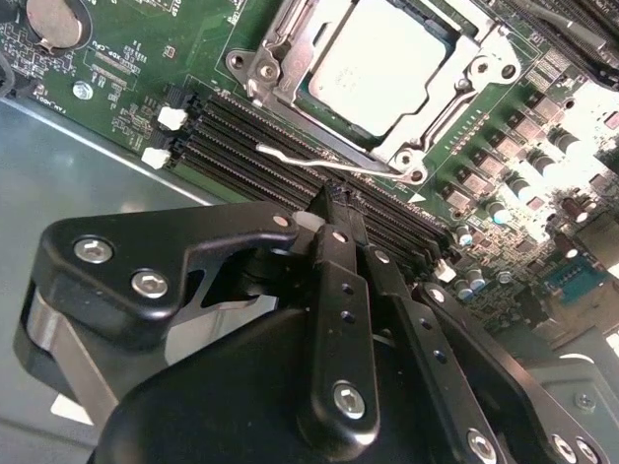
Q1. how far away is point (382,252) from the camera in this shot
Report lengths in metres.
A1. 0.128 metres.

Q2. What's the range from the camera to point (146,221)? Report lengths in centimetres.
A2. 8.4 centimetres.

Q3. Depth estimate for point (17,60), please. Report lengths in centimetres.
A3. 16.1 centimetres.

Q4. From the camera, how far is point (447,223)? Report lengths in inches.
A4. 7.8 inches.

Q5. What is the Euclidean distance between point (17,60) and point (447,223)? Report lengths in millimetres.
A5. 208 millimetres.

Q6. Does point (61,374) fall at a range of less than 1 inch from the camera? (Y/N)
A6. N.

